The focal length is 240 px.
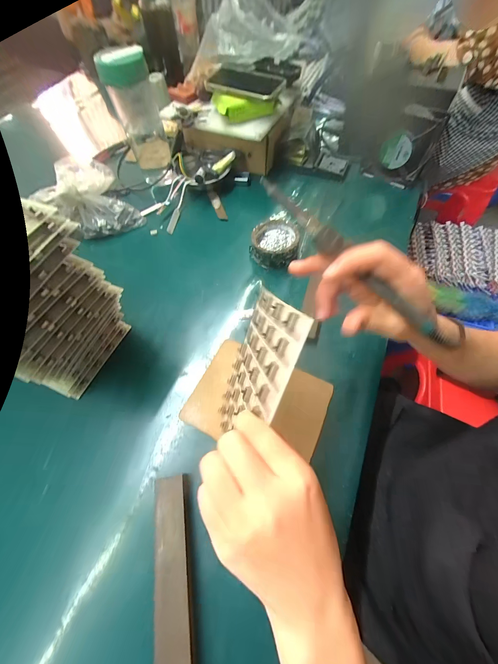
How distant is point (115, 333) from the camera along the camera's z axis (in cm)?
37.5

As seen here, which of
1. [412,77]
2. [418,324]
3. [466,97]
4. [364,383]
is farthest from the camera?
[466,97]

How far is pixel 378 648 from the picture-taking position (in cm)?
34.0

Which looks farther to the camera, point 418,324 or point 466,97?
point 466,97

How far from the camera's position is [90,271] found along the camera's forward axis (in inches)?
9.94

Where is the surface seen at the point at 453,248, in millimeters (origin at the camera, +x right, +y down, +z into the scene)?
(702, -287, 827)

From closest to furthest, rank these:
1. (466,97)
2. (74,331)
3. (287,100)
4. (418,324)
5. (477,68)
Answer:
(418,324) → (74,331) → (287,100) → (477,68) → (466,97)

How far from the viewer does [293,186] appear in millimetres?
564

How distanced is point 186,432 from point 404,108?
665 millimetres

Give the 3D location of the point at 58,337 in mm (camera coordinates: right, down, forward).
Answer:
(-195, 6, 246)

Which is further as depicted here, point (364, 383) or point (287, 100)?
point (287, 100)

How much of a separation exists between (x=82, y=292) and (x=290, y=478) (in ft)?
0.843

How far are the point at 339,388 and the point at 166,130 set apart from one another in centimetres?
69.6

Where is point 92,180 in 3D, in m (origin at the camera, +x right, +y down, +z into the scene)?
(-0.320, -0.309, 0.492)

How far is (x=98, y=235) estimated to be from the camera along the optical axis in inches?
18.89

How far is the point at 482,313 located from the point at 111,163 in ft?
3.825

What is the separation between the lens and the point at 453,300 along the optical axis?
0.733 meters

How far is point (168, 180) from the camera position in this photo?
0.557 m

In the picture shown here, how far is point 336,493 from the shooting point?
0.902 ft

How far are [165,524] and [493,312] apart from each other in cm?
99.3

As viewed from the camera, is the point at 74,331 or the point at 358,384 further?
the point at 358,384

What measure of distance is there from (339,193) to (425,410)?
47.2 centimetres

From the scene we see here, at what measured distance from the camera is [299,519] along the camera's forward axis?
0.137m
